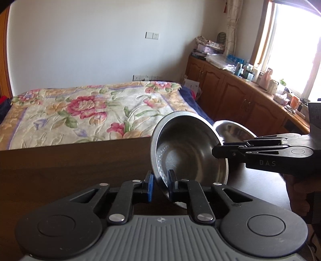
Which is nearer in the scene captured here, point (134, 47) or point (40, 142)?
point (40, 142)

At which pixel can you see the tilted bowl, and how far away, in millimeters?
[186,148], 204 millimeters

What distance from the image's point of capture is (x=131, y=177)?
0.197 metres

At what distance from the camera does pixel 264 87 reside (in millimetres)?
1044

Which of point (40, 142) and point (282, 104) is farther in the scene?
point (282, 104)

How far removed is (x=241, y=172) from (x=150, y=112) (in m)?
0.625

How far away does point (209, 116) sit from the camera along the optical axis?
5.073 feet

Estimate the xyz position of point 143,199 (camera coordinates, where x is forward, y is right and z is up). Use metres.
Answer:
(0.095, -0.013, -0.040)

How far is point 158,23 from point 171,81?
802 millimetres

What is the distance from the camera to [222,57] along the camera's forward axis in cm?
140.9

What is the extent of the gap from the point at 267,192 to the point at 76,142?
0.646 m

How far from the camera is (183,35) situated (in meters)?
1.481

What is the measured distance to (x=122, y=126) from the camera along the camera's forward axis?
67.7 cm

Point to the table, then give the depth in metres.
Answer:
(70, 176), 0.174 metres

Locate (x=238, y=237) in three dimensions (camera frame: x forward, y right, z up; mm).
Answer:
(44, 30, -38)

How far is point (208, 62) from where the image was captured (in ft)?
4.666

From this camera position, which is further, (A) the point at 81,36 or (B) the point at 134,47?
(B) the point at 134,47

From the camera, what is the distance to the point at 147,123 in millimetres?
718

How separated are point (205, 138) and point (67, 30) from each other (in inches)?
66.00
